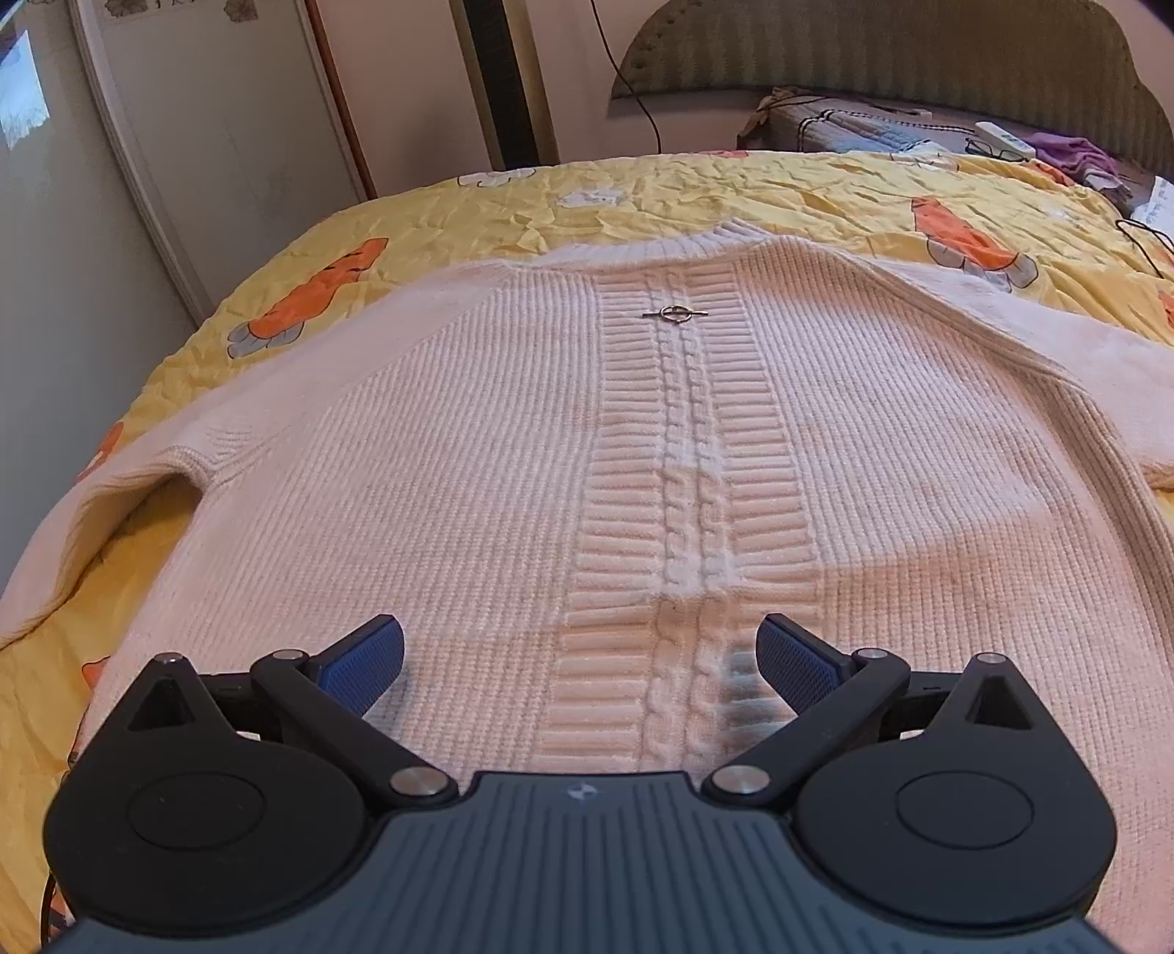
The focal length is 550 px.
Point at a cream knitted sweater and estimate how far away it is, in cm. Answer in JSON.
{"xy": [478, 470], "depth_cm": 23.4}
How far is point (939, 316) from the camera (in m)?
0.253
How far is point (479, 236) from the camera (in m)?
0.456
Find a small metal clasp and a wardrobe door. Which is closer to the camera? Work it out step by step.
Small metal clasp: at (676, 314), depth ≈ 30.2 cm
Wardrobe door: at (191, 147), depth ≈ 67.5 cm
Depths: 30.2 < 67.5
Closer: small metal clasp
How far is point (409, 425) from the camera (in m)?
0.260
